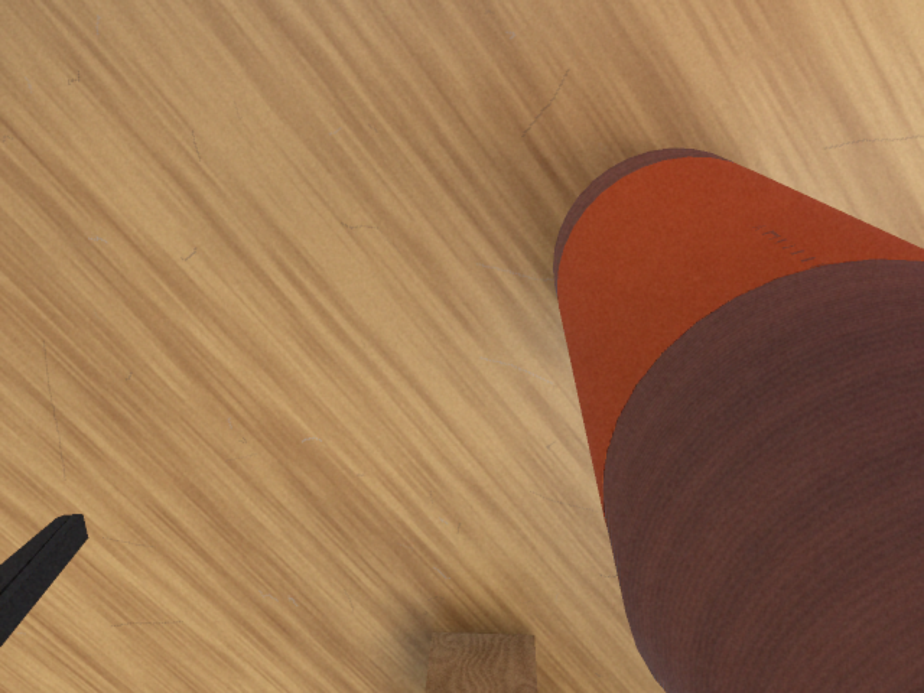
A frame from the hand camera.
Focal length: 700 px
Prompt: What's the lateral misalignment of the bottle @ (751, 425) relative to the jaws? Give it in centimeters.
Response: 3.4 cm right

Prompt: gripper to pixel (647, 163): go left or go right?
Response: Right

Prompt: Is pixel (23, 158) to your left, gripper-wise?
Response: Yes

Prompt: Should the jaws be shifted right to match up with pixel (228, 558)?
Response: No

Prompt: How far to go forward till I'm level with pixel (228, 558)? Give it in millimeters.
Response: 58 mm

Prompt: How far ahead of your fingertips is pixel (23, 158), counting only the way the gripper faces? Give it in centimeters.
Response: 5.7 cm

